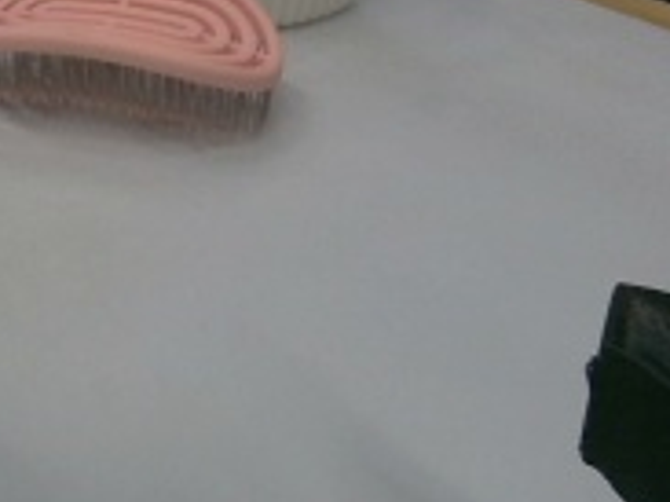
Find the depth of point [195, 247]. 9.2 inches
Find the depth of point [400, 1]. 15.8 inches
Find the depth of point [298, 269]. 9.2 inches
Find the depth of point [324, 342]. 8.4 inches
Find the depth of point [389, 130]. 12.0 inches
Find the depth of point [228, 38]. 10.9 inches
